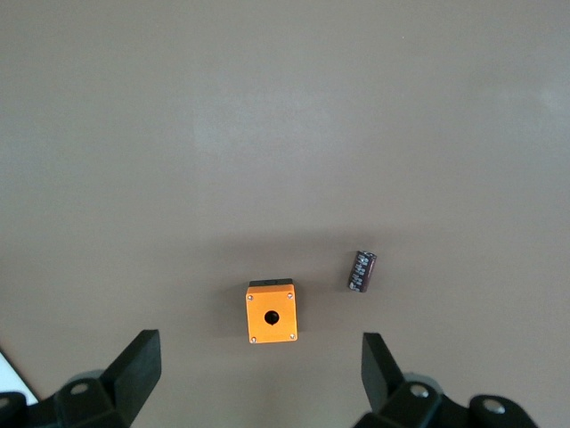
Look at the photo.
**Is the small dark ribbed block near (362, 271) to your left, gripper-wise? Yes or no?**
No

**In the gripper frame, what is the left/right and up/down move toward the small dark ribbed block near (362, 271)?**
132 mm to the right, 73 mm down

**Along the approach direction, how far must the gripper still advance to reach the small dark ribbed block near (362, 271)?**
374 mm

